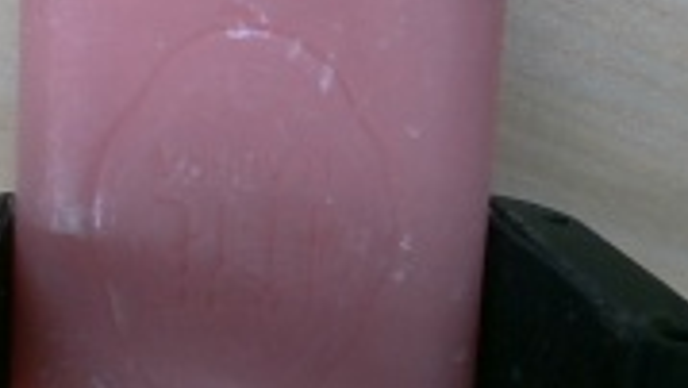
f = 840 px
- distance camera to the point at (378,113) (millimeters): 80
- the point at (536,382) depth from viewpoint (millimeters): 86
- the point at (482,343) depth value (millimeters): 95
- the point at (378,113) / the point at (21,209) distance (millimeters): 37
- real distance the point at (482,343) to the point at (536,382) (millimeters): 10
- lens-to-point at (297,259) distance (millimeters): 82
